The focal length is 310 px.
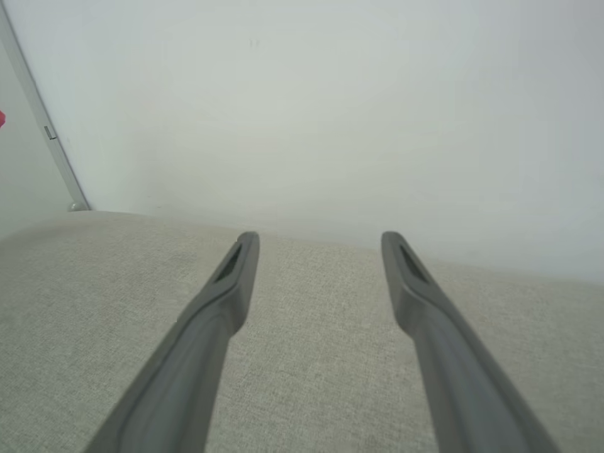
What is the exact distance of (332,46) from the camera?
1.559 feet

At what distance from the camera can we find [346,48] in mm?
469

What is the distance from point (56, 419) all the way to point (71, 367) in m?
0.047

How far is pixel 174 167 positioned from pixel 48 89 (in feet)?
1.348

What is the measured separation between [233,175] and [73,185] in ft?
1.881

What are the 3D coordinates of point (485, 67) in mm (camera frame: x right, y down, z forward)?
(255, -223, 408)

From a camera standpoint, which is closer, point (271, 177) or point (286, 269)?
point (286, 269)

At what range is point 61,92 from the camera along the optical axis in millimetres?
767

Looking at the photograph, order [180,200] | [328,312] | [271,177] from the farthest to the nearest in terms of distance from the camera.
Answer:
[180,200] → [271,177] → [328,312]

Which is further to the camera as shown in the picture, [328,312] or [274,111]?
[274,111]

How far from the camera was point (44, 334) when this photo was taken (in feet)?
0.982

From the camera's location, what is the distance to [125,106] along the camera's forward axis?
2.309ft

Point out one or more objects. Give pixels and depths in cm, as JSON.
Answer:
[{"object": "thin grey strip", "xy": [41, 126], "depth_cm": 81.5}]

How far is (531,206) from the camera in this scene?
465mm

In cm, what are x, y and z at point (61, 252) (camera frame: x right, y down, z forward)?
(-34.2, 3.7, 44.2)

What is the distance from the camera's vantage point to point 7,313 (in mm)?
331

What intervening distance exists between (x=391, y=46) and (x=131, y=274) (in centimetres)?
47.4

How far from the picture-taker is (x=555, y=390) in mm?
215
